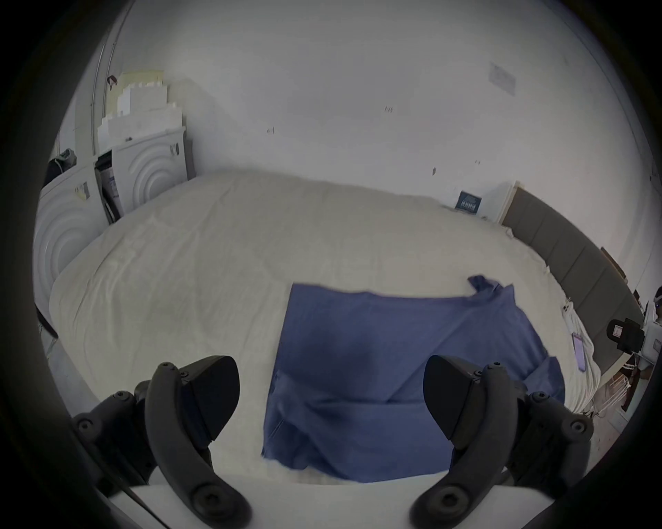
which farther the spot at pixel (429, 372) or the spot at pixel (261, 173)	The spot at pixel (261, 173)
depth reading for the spot at pixel (345, 108)	32.2in
closer to camera (the spot at pixel (333, 148) vs the spot at pixel (477, 358))	The spot at pixel (477, 358)
true distance the spot at pixel (441, 147) to the spot at pixel (477, 358)	42.6in
the spot at pixel (338, 100) camera distance	31.1in
the spot at pixel (441, 147) camera depth	33.9in
